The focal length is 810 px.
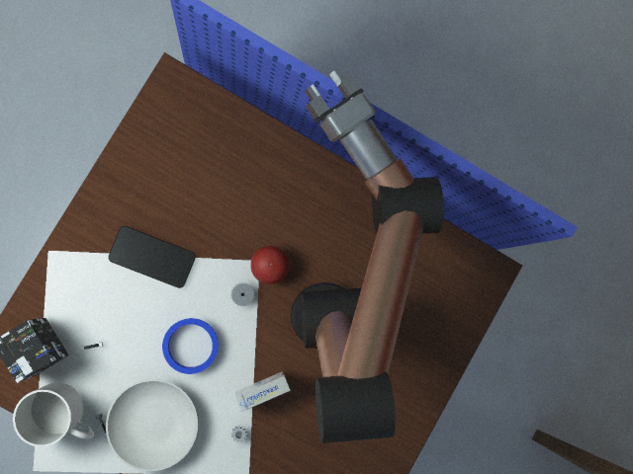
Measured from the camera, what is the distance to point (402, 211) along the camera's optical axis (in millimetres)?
1255

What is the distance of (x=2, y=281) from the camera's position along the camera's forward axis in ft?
7.41

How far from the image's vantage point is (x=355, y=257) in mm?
1478

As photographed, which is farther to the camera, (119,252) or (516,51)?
(516,51)

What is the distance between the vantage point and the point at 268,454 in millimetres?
1438

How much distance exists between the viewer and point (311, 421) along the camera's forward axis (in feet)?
4.75

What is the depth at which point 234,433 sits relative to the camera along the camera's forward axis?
1419 millimetres

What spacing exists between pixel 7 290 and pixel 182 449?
1086 mm

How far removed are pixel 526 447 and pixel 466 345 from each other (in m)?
1.03

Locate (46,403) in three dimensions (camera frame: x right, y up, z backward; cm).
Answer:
(-46.4, -28.7, -140.2)

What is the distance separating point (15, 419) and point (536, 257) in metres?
1.60

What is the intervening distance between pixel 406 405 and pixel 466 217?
0.42m

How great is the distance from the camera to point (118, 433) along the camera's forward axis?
54.96 inches

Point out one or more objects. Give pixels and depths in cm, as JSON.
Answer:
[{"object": "gear", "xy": [238, 292], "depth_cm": 143.8}, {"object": "mug", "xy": [49, 415], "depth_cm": 140.1}, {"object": "box", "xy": [262, 391], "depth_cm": 136.7}]

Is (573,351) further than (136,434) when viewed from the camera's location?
Yes

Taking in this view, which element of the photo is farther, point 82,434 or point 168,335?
point 168,335

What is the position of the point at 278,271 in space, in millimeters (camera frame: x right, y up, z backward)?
(-65, -59, -1402)

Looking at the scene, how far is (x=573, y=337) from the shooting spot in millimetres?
2403
